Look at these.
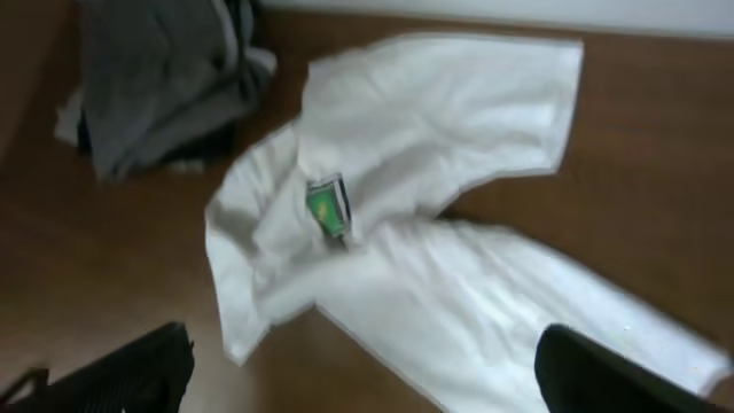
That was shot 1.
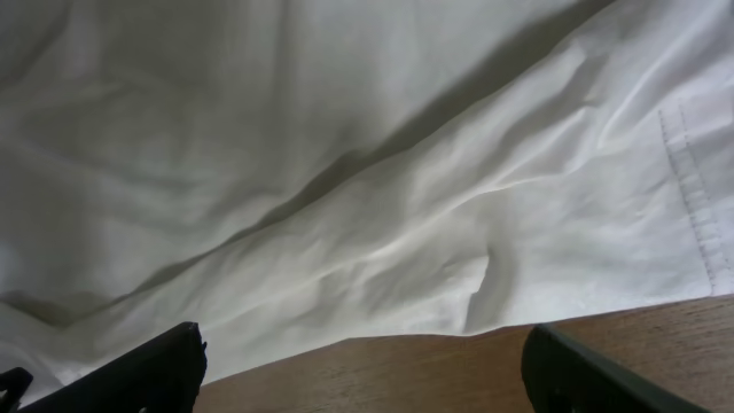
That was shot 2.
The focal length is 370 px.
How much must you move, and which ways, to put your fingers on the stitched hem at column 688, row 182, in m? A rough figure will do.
right by 0.12, then up by 0.02, then forward by 0.06
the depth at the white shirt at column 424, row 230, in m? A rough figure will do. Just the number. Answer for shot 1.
0.39
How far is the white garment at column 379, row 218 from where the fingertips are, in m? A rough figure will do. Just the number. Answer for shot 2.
0.09
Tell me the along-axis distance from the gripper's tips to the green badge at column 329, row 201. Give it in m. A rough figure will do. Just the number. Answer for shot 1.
0.34
